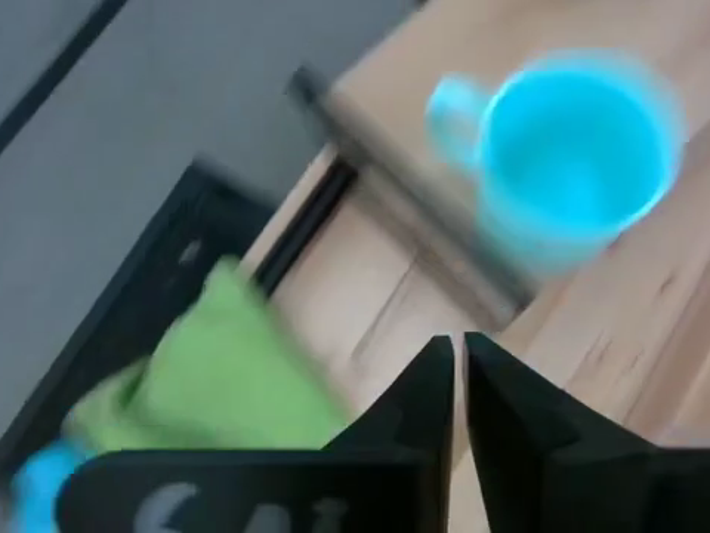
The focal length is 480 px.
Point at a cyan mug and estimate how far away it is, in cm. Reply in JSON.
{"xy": [571, 160], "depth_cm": 26.3}
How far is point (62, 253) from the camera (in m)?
1.43
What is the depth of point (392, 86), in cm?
32.4
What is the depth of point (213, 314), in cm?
42.7
